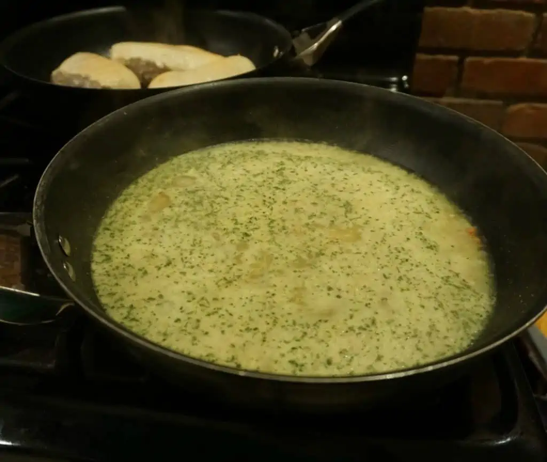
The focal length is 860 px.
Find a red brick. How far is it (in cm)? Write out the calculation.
Position in the image: (476, 29)
Edge pixels: (422, 28), (534, 29)
Size in pixels = sqrt((534 - 422)^2 + (29 - 28)^2) = 112 px
Real size: about 19.0 cm
Distance from the camera = focal length * real size / size in pixels = 860 * 19.0 / 112 = 145.9 cm
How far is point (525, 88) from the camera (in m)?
1.531
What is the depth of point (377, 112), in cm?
128.4
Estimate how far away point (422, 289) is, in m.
1.114
